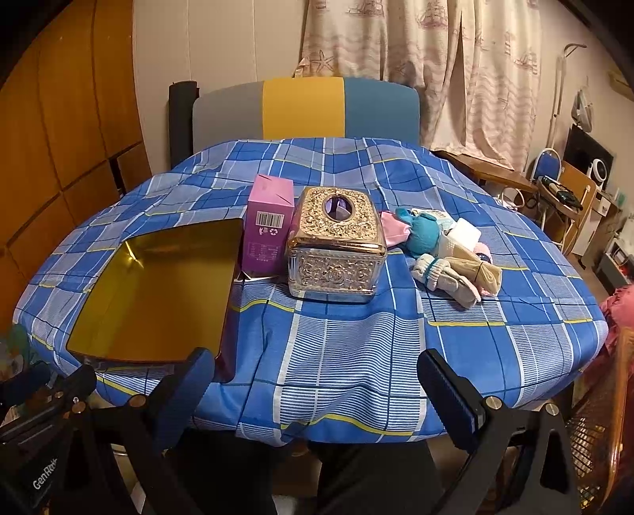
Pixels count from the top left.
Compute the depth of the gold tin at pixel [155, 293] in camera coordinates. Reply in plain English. The z-distance from the camera to the gold tin at pixel [155, 293] is 0.345 m.
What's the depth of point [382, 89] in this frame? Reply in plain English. In this image, the depth of point [382, 89] is roughly 0.865 m.
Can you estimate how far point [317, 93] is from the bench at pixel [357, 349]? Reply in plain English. The estimated distance from point [317, 93] to the bench at pixel [357, 349] is 1.102 m.
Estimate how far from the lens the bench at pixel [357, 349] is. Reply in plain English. The estimated depth of the bench at pixel [357, 349] from the camera is 0.263 m.
